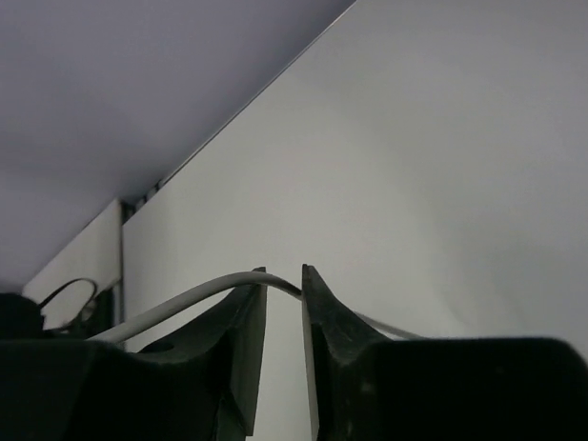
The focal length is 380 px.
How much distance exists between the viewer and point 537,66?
0.284 meters

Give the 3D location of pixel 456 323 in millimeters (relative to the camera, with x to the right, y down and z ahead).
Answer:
(101, 64, 232)

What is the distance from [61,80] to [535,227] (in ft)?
1.894

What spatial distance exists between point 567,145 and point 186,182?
42.9cm

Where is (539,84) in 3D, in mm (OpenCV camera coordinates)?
(182, -101, 276)

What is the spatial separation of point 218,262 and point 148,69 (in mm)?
318

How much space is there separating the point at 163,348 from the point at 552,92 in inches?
12.19

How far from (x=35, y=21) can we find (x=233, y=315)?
543 mm

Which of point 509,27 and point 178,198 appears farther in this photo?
point 178,198

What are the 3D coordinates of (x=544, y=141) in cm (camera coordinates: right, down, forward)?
(17.1, -5.4, 25.3)

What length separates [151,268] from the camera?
46.9 cm

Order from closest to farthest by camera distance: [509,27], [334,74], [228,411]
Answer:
[228,411] → [509,27] → [334,74]

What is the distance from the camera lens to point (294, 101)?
45.6 centimetres

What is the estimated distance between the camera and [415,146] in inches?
12.43

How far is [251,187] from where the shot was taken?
426 millimetres

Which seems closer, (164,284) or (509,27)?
(509,27)

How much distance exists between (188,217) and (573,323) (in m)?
0.399

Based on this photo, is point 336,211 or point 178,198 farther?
point 178,198

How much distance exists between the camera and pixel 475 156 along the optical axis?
0.915 ft

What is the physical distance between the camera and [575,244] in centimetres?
21.4

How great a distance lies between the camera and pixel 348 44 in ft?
1.464

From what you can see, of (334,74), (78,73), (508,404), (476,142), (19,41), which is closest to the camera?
(508,404)

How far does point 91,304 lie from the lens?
1.641 ft
